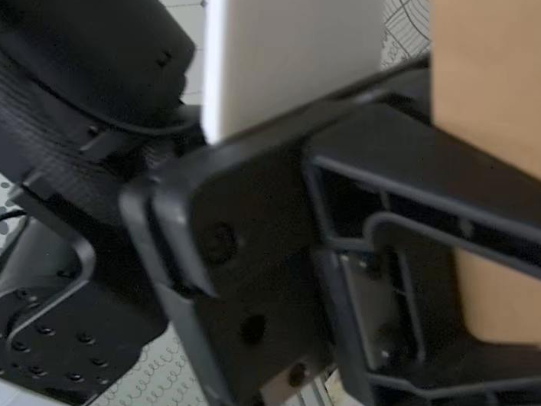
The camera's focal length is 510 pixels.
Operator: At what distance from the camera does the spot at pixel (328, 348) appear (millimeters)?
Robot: about 121 mm
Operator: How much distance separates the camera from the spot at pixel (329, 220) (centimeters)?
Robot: about 10.0 cm
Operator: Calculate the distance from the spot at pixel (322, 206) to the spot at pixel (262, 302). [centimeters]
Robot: about 2.4 cm
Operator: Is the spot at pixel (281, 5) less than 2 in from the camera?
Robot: no
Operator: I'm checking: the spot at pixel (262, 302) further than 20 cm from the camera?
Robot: no
